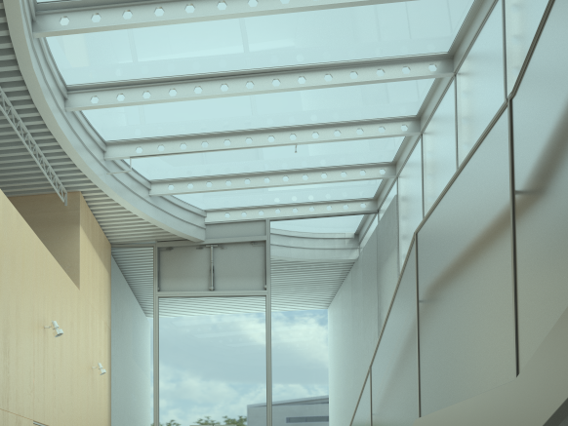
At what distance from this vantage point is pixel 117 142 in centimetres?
1187

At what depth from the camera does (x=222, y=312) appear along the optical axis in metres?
14.7

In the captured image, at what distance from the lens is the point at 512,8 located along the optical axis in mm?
8578

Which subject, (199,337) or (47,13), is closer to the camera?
(47,13)

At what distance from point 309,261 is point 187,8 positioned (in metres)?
6.88

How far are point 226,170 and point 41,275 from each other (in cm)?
462

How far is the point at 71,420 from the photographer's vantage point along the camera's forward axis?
10.5 m

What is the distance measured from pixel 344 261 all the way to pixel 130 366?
166 inches

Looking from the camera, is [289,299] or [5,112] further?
[289,299]

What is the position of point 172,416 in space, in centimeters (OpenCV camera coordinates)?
(-192, 345, 1405)

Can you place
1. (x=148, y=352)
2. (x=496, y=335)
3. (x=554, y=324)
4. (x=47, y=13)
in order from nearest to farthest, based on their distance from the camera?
(x=554, y=324) → (x=496, y=335) → (x=47, y=13) → (x=148, y=352)

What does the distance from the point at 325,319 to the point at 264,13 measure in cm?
710

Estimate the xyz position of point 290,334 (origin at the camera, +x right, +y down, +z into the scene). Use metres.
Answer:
(0.13, 2.09, 14.63)

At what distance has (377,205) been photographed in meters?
15.4

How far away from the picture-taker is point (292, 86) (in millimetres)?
10399

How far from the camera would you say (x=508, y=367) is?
3.00 metres

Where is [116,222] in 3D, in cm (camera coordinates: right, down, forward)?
(-271, 14, 1374)

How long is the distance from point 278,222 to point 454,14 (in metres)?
6.22

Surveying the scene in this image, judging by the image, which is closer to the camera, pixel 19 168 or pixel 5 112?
pixel 5 112

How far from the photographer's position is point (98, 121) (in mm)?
11175

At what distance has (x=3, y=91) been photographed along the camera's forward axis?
29.5 feet

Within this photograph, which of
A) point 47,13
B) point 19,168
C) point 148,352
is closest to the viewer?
point 47,13

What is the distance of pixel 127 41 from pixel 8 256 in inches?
107
